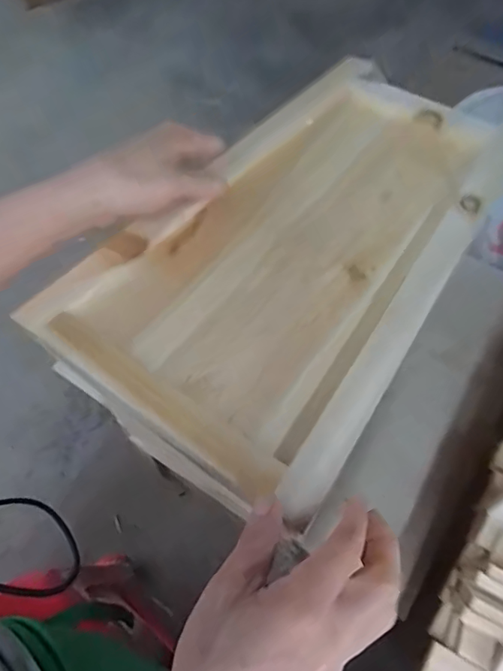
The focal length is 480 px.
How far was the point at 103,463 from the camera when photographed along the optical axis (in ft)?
3.58

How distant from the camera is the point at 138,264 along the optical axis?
39.0 cm

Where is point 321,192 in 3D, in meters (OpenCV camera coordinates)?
(0.063, -0.129, 0.440)

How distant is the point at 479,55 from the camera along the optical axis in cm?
186.4

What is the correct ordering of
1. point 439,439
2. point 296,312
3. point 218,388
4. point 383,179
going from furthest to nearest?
point 439,439 → point 383,179 → point 296,312 → point 218,388

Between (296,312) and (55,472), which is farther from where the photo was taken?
(55,472)

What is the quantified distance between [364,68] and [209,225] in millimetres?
271

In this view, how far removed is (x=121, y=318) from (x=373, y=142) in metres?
0.30

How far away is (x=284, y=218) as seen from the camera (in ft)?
1.38

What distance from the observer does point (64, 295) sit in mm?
364

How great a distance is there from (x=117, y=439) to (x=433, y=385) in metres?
0.72

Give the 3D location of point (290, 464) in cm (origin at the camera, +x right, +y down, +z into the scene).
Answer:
(2.4, 8.0, 29.7)

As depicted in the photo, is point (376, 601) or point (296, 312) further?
point (296, 312)

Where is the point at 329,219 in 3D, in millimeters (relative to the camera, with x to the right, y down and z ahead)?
(68, -100, 421)

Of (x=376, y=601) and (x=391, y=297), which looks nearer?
(x=376, y=601)

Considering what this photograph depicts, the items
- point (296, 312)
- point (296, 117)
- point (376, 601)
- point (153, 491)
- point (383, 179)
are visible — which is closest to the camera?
point (376, 601)

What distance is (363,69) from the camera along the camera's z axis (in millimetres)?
524

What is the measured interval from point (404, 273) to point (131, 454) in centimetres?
87.4

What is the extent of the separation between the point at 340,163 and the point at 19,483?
3.258 ft

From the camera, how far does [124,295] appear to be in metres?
0.37

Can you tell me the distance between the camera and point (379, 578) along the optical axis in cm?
25.1

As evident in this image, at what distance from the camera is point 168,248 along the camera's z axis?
15.82 inches

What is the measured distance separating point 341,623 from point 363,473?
443 mm
